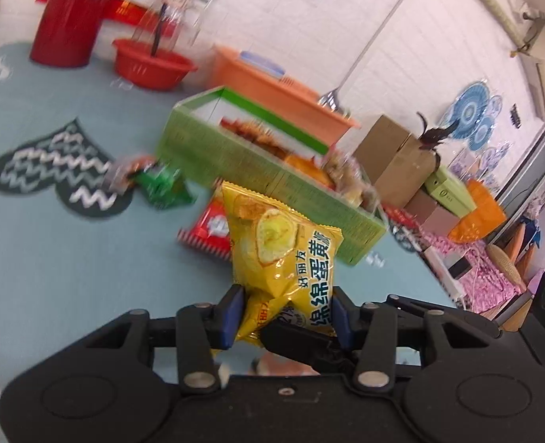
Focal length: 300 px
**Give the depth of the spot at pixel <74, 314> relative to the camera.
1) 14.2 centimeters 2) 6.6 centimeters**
1) 14.2 centimeters

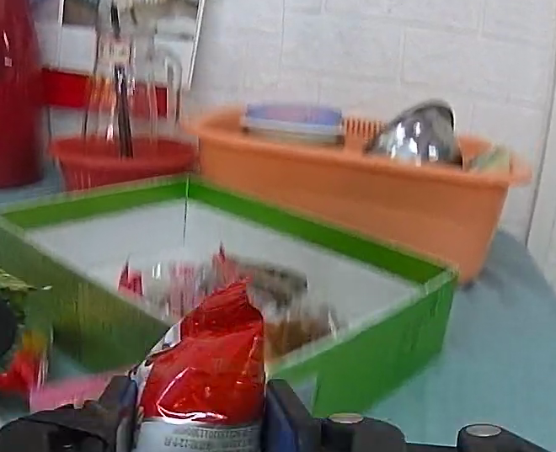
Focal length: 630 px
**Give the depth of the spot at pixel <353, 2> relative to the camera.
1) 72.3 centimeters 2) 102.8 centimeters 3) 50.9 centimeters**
1) 72.3 centimeters

